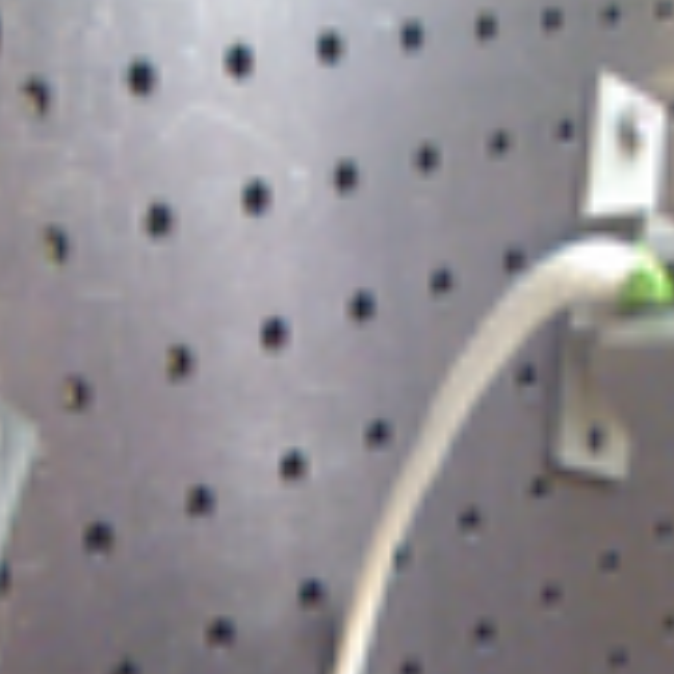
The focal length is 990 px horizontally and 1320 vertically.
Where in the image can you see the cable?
(388, 547)

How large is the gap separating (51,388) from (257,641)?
6.8 cm

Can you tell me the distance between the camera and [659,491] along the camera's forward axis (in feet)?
0.994

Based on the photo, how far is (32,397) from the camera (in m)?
0.208

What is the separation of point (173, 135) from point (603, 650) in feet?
0.575

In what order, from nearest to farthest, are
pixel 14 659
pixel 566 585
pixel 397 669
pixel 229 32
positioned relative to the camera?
pixel 14 659 < pixel 229 32 < pixel 397 669 < pixel 566 585

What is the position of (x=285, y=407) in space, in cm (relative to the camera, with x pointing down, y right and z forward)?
(1.3, -1.2, 23.8)

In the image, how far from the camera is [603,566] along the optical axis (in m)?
0.298

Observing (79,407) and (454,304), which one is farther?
(454,304)

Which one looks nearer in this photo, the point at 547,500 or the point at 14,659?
the point at 14,659

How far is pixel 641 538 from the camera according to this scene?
0.299 metres

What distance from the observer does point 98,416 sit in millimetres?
215

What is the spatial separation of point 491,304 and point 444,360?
0.019 m

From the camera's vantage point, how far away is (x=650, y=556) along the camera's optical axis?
0.301m

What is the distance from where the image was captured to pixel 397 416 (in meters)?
0.253

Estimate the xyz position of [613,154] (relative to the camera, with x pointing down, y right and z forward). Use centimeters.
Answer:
(-4.2, 8.3, 28.6)

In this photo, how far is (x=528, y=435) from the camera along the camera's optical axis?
275 mm

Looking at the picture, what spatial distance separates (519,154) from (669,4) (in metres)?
0.079
